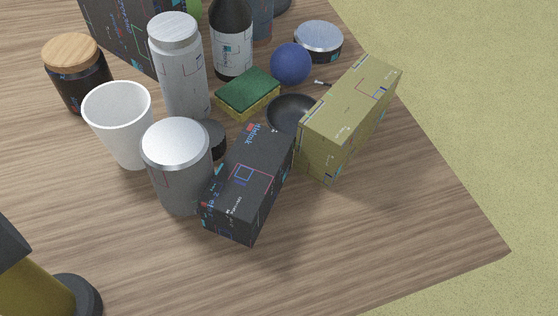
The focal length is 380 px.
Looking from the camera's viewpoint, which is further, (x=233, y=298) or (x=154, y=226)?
(x=154, y=226)

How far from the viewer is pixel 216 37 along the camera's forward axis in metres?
0.556

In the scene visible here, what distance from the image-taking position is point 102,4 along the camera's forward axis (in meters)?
0.553

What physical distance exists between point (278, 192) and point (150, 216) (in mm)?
164

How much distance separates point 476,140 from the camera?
1.448 m

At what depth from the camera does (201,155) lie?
40.2 cm

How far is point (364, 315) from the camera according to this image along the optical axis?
41.63 inches

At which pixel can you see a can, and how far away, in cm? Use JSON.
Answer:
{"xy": [177, 162], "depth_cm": 39.1}

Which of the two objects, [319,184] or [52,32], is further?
[52,32]

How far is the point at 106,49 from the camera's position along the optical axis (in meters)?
0.649

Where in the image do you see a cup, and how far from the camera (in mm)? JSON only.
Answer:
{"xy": [117, 112], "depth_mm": 497}

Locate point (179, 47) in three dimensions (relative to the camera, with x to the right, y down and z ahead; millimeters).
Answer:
(-117, -130, 447)

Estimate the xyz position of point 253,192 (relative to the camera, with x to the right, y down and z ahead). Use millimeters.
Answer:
(-28, 38, 424)

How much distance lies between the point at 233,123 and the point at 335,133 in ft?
0.612

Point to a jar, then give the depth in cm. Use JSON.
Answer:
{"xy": [75, 67], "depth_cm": 48.8}

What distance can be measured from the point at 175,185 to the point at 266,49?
0.351 metres

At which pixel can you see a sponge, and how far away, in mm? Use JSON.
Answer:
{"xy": [247, 93], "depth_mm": 568}

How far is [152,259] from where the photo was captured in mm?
444

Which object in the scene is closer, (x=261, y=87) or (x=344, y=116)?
(x=344, y=116)

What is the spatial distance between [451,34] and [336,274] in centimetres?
173.8

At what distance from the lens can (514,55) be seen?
5.772 feet
